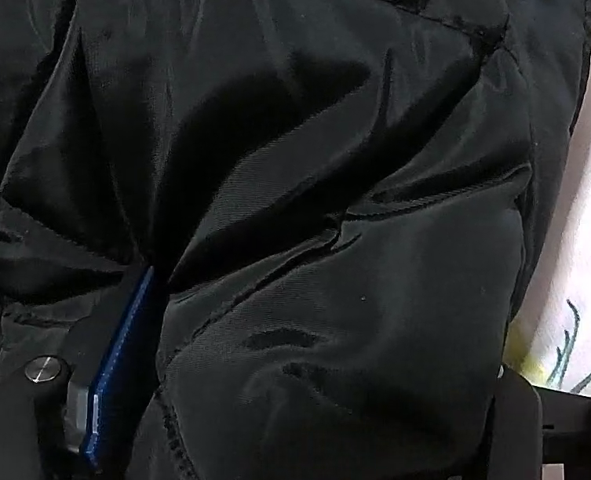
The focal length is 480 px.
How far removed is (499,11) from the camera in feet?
0.28

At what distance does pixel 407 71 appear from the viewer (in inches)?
3.50

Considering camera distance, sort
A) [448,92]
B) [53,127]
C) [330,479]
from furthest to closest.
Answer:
[53,127]
[448,92]
[330,479]

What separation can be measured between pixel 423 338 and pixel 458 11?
0.06 meters

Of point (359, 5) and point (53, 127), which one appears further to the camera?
point (53, 127)

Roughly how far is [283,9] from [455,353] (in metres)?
0.07

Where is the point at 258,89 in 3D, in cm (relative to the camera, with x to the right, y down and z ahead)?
(-0.8, -3.1, 9.7)

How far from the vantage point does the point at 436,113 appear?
3.53 inches

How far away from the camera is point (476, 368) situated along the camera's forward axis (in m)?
0.07

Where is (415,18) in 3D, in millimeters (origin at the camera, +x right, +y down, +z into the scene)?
(25, -44, 89)

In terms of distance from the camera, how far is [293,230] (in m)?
0.10

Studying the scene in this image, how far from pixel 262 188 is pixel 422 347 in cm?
4.4

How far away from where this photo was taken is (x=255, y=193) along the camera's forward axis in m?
0.10

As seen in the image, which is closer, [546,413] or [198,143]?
[546,413]

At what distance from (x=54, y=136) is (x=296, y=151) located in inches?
2.74

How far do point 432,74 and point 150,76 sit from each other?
65 millimetres

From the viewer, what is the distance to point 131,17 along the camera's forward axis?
0.341 ft

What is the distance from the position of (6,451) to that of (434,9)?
4.38 inches

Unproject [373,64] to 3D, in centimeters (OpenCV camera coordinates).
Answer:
(1.6, -3.4, 9.1)

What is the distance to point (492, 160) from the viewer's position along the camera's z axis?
0.09m

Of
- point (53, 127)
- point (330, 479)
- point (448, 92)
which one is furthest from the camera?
point (53, 127)

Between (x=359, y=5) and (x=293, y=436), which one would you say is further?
(x=359, y=5)

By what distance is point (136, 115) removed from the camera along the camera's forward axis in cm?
10.9
